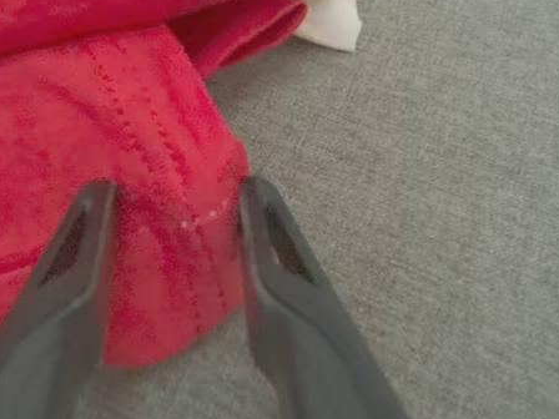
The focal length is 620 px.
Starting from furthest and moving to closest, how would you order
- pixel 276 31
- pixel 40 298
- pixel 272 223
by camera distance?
pixel 276 31 → pixel 272 223 → pixel 40 298

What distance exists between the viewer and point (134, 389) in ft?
0.382

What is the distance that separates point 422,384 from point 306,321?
0.051m

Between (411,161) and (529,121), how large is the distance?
0.035 metres

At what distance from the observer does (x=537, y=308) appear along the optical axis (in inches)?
5.20

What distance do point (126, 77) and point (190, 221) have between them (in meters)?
0.029

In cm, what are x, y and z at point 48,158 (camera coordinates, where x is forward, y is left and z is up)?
(10.6, 4.2, 0.9)

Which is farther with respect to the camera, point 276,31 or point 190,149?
point 276,31

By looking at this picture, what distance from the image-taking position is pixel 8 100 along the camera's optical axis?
10.5 cm

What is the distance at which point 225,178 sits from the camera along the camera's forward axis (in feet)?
0.365

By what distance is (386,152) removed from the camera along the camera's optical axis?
0.508ft

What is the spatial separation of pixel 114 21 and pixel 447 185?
0.281 feet

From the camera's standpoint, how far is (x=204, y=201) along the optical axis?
108 mm

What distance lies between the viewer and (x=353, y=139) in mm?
157

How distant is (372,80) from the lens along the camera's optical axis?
0.561 ft

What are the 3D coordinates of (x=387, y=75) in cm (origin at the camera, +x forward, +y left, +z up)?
(17.3, -3.0, 3.8)

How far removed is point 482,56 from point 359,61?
3.5 cm

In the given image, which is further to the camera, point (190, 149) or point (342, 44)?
point (342, 44)

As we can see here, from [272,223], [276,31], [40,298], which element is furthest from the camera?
[276,31]

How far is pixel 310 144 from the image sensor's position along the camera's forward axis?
6.11 inches

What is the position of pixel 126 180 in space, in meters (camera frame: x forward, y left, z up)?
(0.107, 0.027, 0.005)
